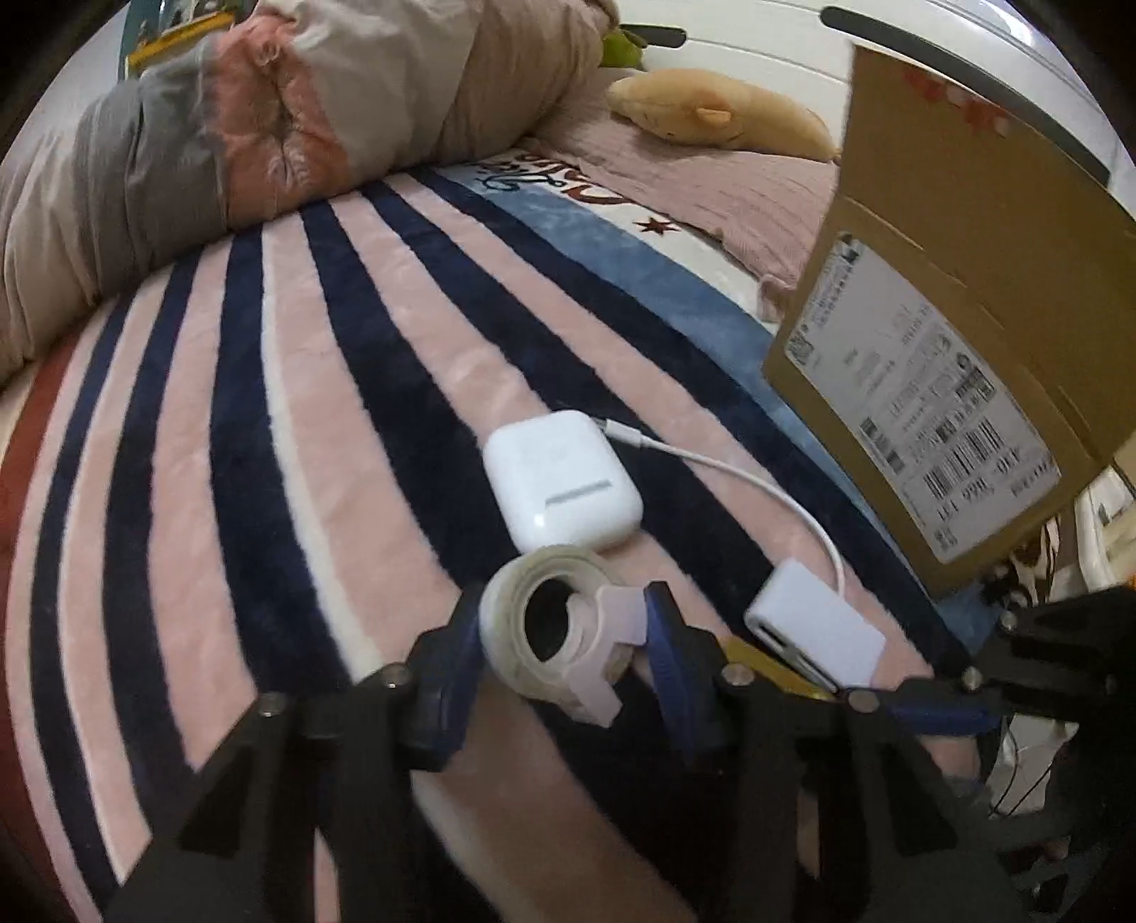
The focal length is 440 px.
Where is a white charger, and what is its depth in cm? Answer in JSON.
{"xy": [561, 485], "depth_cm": 13.2}
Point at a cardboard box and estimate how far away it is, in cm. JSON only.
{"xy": [924, 366], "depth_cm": 12.0}
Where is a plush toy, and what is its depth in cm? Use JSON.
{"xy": [708, 123], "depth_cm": 27.4}
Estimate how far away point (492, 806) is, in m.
0.088
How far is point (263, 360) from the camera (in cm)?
17.5
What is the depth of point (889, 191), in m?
0.098
